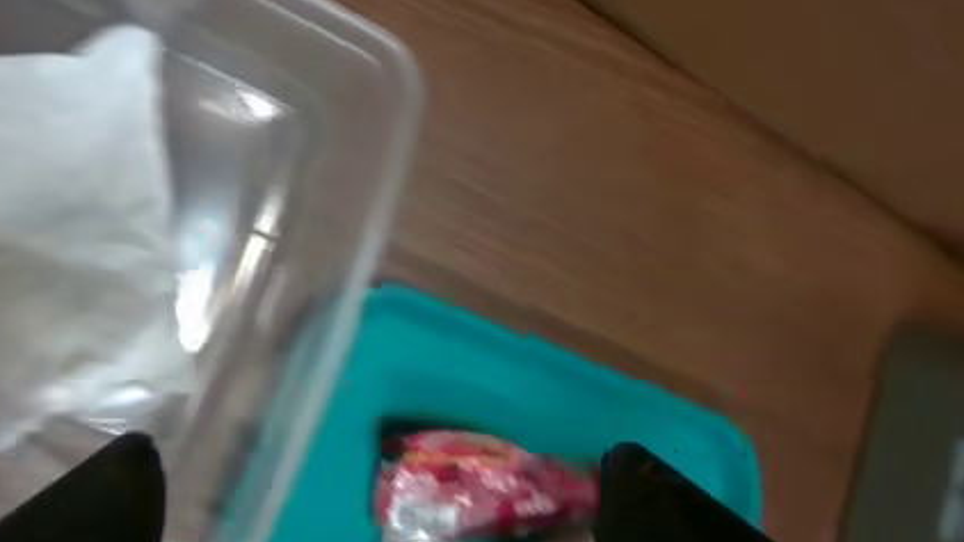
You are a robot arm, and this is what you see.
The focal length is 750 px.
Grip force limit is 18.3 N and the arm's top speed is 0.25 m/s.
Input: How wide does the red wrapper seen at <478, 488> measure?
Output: 0.052 m.
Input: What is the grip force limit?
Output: 18.3 N
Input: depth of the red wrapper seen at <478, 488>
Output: 0.366 m.
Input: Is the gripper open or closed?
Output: The gripper is open.
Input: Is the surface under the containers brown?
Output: Yes, it's brown
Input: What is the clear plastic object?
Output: A plastic container
